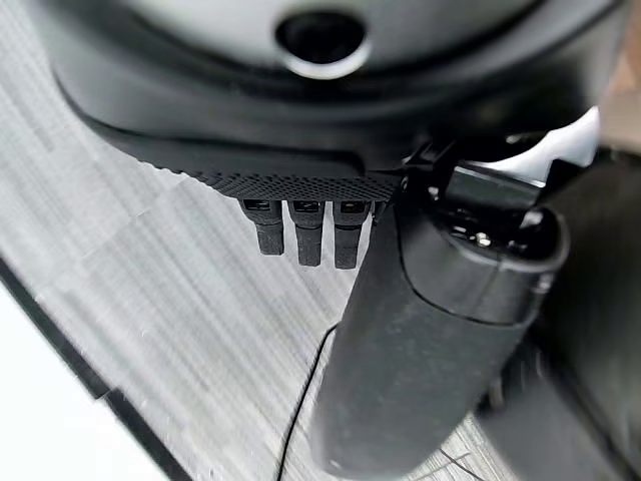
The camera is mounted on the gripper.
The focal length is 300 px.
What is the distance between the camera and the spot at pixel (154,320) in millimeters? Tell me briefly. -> About 727 mm.
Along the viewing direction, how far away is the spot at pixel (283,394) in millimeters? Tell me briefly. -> Roughly 759 mm from the viewpoint.
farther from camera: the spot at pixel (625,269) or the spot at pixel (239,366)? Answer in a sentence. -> I'd go with the spot at pixel (239,366).
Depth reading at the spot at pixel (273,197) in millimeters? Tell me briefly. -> About 92 mm from the camera.
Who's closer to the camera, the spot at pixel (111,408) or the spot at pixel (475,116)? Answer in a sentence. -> Pretty sure it's the spot at pixel (475,116).
